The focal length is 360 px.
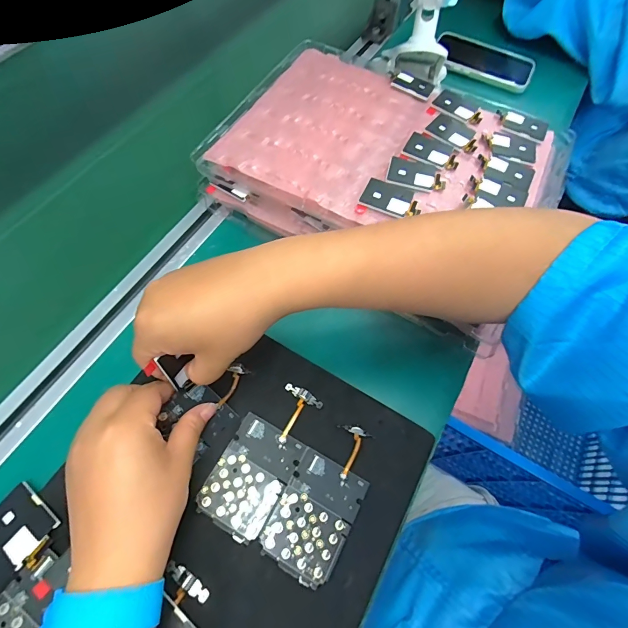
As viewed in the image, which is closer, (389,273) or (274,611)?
(389,273)

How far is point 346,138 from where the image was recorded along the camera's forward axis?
0.385 m

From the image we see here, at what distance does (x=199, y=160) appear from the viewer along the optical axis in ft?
1.211

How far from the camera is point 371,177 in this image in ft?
1.174

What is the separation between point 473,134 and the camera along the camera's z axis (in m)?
0.385

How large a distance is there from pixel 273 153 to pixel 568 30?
0.500 m

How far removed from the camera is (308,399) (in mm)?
306

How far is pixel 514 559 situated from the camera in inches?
10.89

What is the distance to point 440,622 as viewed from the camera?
280mm

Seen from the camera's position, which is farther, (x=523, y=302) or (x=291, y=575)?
(x=291, y=575)

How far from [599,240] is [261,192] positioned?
28.1 cm

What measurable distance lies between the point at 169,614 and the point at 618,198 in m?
0.949

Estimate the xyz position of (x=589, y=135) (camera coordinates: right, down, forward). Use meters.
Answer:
(0.523, -0.339, 0.678)

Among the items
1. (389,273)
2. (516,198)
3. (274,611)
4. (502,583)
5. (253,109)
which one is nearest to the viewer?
(389,273)

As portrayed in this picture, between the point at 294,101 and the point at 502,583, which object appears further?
the point at 294,101

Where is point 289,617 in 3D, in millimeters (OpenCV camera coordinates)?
(-17, 208, 244)

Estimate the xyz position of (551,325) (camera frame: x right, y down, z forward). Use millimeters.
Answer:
(145, 7, 218)

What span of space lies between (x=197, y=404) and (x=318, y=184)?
235mm

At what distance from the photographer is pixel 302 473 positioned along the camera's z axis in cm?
28.0

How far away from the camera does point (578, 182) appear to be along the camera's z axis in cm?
72.0

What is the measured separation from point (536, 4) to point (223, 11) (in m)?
0.543

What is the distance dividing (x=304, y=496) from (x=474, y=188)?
326 millimetres

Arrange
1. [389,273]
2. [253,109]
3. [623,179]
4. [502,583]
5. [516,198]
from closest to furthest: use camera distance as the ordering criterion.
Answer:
[389,273] → [502,583] → [516,198] → [253,109] → [623,179]
